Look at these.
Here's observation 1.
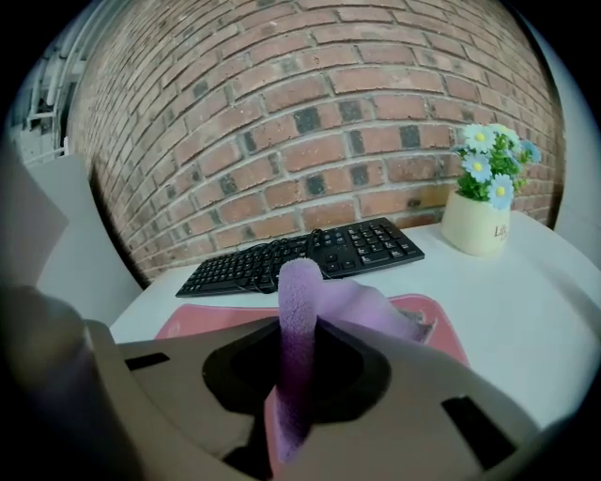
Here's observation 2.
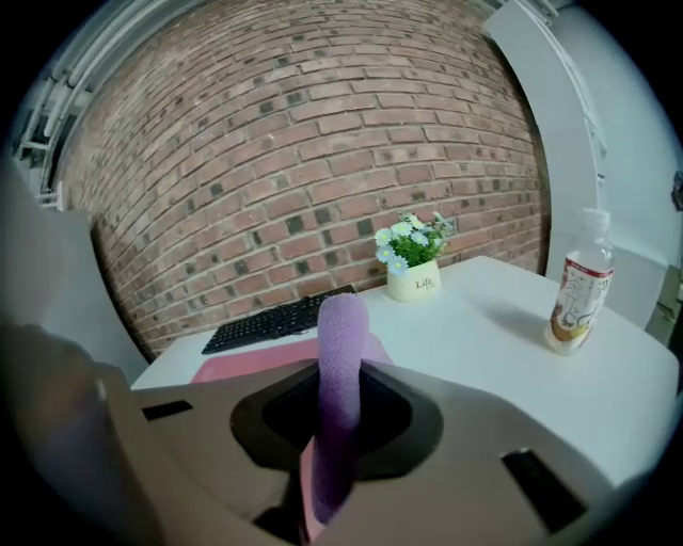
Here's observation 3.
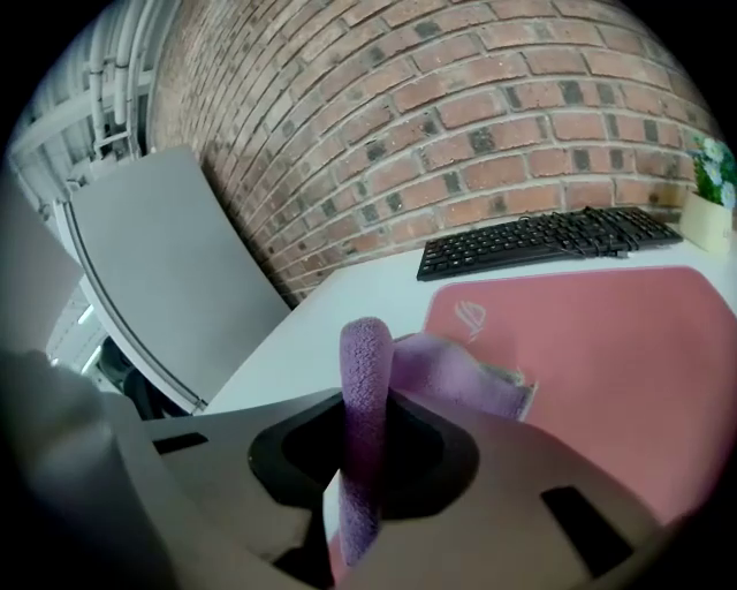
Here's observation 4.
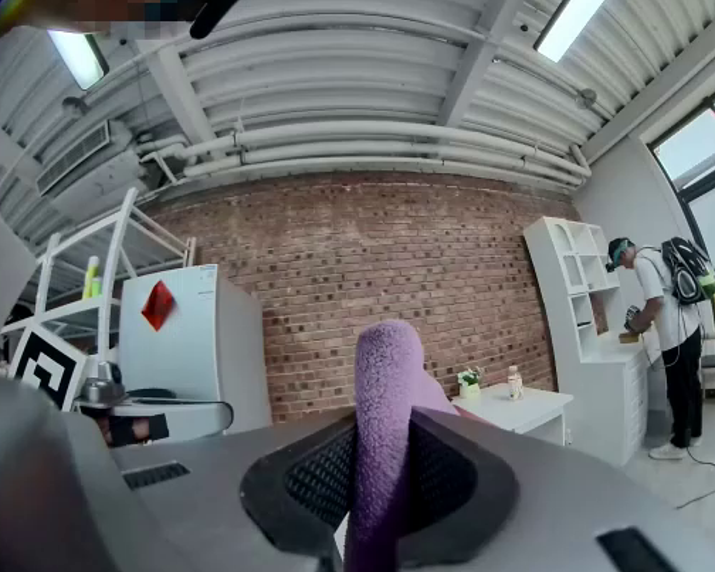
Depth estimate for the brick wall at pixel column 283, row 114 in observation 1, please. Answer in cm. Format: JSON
{"answer_cm": 19.5}
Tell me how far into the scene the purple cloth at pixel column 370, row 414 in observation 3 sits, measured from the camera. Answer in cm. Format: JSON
{"answer_cm": 8.3}
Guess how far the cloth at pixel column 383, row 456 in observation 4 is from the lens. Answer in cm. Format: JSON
{"answer_cm": 7.7}
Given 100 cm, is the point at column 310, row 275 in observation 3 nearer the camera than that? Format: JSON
{"answer": true}
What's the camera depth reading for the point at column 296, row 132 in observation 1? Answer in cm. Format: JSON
{"answer_cm": 21.0}
